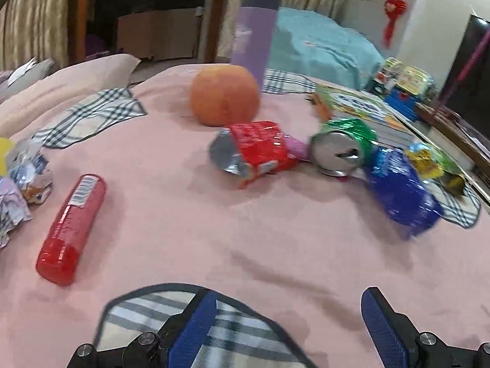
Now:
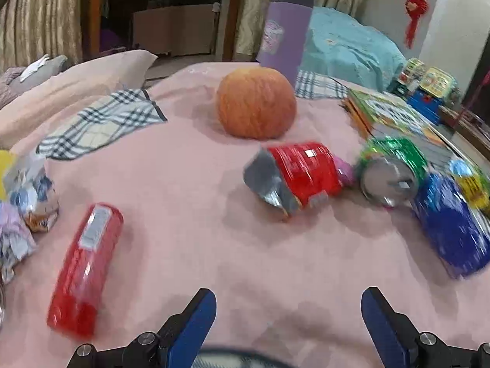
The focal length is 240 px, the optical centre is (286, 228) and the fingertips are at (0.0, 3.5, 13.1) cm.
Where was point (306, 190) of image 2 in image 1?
[258, 158]
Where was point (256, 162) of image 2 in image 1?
[218, 140]
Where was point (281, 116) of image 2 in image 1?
[245, 106]
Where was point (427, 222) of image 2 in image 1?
[375, 188]
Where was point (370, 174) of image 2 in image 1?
[320, 148]
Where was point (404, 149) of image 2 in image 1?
[355, 127]
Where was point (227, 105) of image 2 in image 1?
[198, 99]
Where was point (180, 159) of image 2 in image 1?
[157, 144]
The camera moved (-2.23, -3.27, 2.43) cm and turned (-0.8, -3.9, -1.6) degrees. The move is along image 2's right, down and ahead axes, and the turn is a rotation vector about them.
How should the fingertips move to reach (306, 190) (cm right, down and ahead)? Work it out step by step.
Same point in image 1: (258, 158)
Lens distortion: small
Corrected for the turn = (258, 158) rotated by (0.8, 3.9, 1.6) degrees = (276, 154)
Shift in y = 154 - 190 = -36 px
Pixels from centre = 154 - 228 = -74 px
Depth = (focal length · move down - pixels from centre · move ahead) / shift = (240 · (-3.27) - (-74) · 2.43) / (-36) = (-784.8 - (-179.82)) / (-36) = -604.98 / (-36) = 16.8 cm
Right of the camera = (x - centre x) · depth / focal length = (306 - 286) · 16.8 / 240 = 1.4 cm
Down from the camera = (y - centre y) · depth / focal length = (190 - 228) · 16.8 / 240 = -2.7 cm
Offset = (right, down, depth) - fingertips = (1.4, -2.7, 16.8) - (0.0, 3.5, 13.1) = (1.4, -6.2, 3.7) cm
If I closed now, would that point be between the fingertips? no
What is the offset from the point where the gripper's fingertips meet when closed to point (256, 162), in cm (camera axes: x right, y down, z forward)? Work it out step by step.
Same point in image 1: (218, 140)
Lens distortion: too large to triangulate
Depth by eye ≈ 17.1 cm
Right of the camera ≈ -2.2 cm
Down from the camera ≈ -4.9 cm
Offset = (right, down, depth) - fingertips = (-2.2, -4.9, 17.1) - (0.0, 3.5, 13.1) = (-2.2, -8.4, 4.0) cm
If I closed now, would that point be between the fingertips? no
